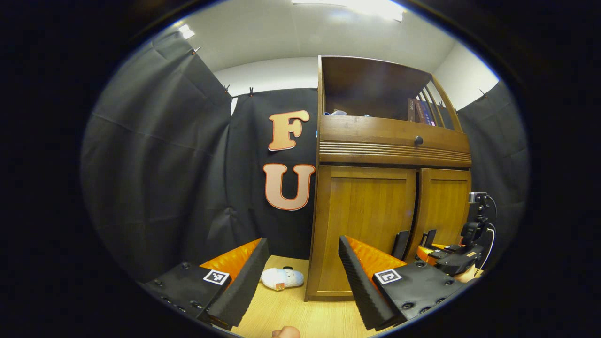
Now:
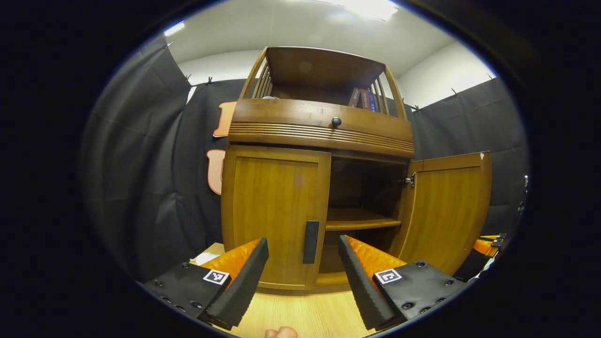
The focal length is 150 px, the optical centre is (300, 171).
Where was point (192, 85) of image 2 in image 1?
[233, 96]
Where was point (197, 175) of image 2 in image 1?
[252, 189]
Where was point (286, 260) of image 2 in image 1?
hidden
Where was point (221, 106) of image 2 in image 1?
[272, 118]
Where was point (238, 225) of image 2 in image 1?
[331, 244]
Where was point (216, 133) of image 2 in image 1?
[272, 146]
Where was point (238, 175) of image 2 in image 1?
[333, 195]
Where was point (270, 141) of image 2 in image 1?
[366, 161]
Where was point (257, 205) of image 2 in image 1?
[352, 223]
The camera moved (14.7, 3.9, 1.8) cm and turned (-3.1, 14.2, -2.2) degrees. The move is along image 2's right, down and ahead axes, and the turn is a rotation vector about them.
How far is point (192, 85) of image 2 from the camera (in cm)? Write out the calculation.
In image 1: (233, 96)
Lens distortion: too large to triangulate
Estimated depth ≈ 86.3 cm
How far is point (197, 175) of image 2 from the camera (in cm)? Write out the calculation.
In image 1: (252, 189)
Lens distortion: too large to triangulate
Estimated depth ≈ 84.6 cm
